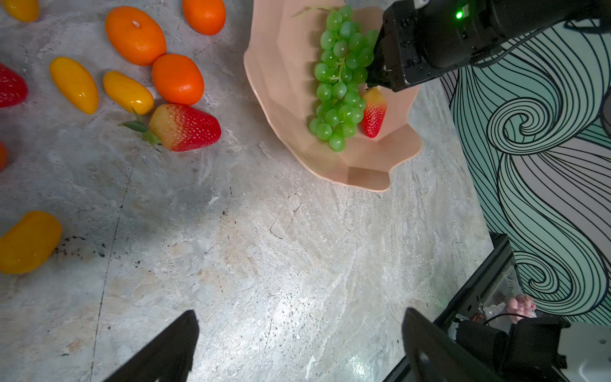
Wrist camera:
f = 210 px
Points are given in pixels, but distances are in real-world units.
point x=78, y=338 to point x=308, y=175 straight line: 25 centimeters
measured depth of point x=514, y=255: 52 centimeters
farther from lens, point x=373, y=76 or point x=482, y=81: Point x=482, y=81
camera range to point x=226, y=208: 22 centimeters
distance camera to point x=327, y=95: 26 centimeters
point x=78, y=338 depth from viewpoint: 16 centimeters
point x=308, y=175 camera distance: 28 centimeters
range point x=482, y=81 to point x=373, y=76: 39 centimeters
